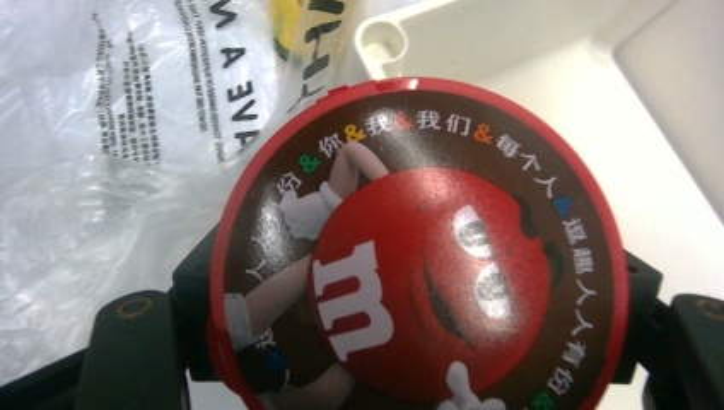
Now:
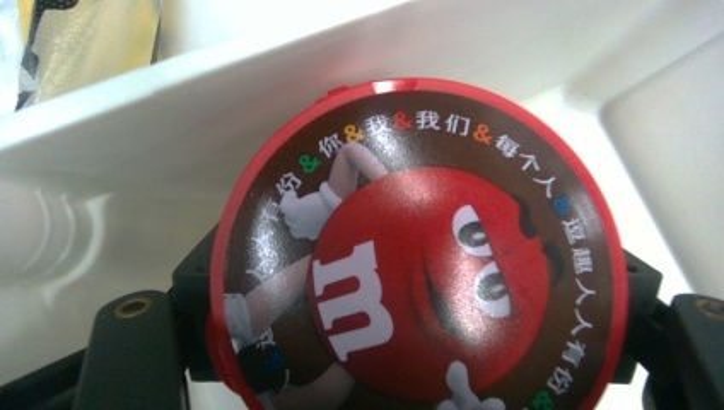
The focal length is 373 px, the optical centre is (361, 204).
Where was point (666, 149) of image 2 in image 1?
[657, 67]
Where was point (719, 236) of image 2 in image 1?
[691, 114]
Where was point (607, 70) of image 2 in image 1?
[619, 22]
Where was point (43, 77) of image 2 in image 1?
[347, 12]
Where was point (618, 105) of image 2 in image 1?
[626, 45]
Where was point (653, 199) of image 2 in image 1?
[651, 101]
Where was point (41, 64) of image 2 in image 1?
[345, 6]
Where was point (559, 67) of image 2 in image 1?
[593, 17]
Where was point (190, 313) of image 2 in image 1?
on the gripper
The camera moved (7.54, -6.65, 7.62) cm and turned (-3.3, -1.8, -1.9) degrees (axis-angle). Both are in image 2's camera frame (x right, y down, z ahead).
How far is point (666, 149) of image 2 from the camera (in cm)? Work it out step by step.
In image 1: (657, 67)
Lens distortion: small
Without the rotation = (657, 67) rotated by (3.3, 1.8, 1.9) degrees = (689, 49)
Parallax in y = 49 − 149 = -100 px
Pixels from centre = 49 − 204 = -155 px
Depth = (focal length × move down − pixels from centre × move ahead) ÷ parallax = (373 × (-6.65) − (-155) × 7.62) ÷ (-100) = (-2480.45 − (-1181.1)) ÷ (-100) = -1299.35 ÷ (-100) = 13.0 cm
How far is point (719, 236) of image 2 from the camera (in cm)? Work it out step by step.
In image 1: (691, 114)
Lens distortion: small
Without the rotation = (691, 114) rotated by (3.3, 1.8, 1.9) degrees = (721, 100)
Parallax in y = 100 − 236 = -136 px
Pixels from centre = 100 − 204 = -104 px
Depth = (focal length × move down − pixels from centre × move ahead) ÷ parallax = (373 × (-6.65) − (-104) × 7.62) ÷ (-136) = (-2480.45 − (-792.48)) ÷ (-136) = -1687.97 ÷ (-136) = 12.4 cm
